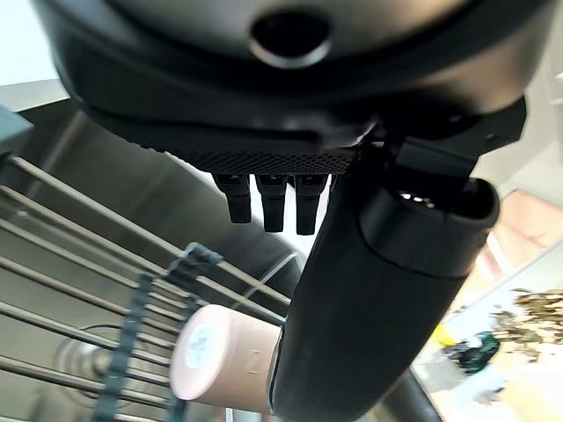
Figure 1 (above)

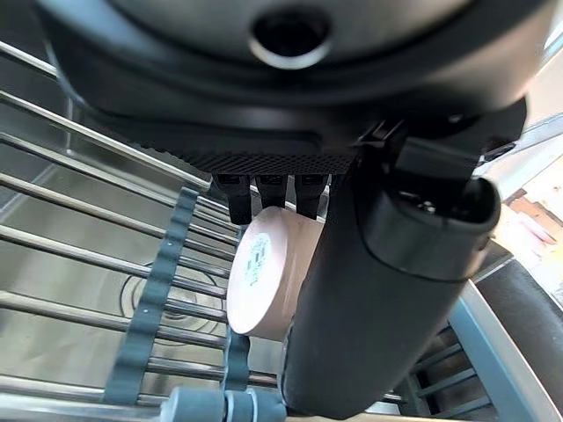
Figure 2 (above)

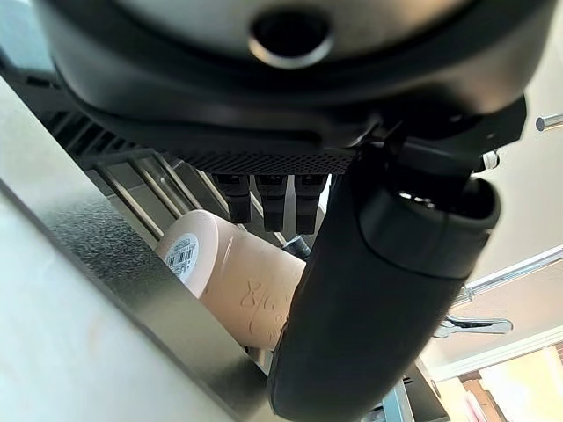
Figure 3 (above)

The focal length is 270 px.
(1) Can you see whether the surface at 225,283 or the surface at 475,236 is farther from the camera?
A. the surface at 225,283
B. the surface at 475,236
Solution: A
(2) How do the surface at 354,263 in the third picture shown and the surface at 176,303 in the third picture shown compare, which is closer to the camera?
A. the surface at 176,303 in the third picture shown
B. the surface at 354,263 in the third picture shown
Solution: B
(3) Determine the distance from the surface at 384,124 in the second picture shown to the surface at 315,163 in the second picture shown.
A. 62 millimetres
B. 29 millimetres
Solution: B
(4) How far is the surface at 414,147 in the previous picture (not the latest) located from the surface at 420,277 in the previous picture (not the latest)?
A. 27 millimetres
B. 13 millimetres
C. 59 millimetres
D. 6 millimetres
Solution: A
